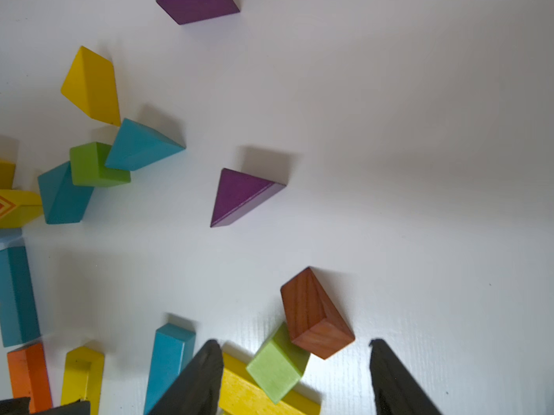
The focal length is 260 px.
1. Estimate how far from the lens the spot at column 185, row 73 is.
Its depth is about 232 millimetres.
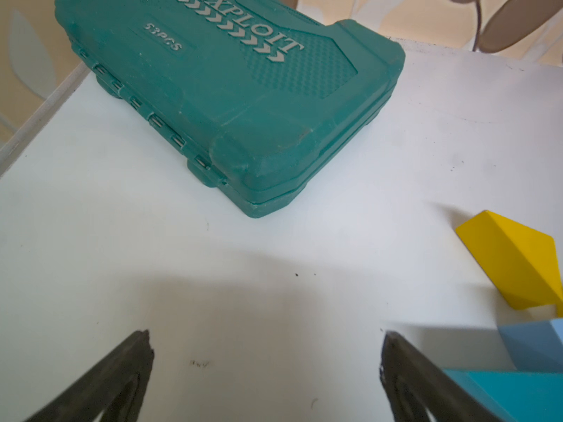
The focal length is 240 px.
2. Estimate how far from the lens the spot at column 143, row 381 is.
Its depth is about 87 millimetres.
